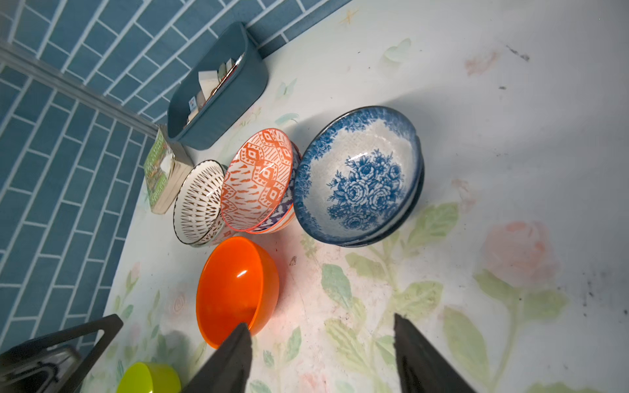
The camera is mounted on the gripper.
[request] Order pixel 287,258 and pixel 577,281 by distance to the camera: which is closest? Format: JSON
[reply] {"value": "pixel 577,281"}
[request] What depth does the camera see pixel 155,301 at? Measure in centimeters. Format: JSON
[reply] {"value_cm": 43.2}
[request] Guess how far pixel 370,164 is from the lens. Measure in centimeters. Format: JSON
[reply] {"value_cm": 23.1}
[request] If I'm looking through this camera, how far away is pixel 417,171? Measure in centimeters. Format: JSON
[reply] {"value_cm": 16.8}
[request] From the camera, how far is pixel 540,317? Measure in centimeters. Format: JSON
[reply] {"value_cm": 15.9}
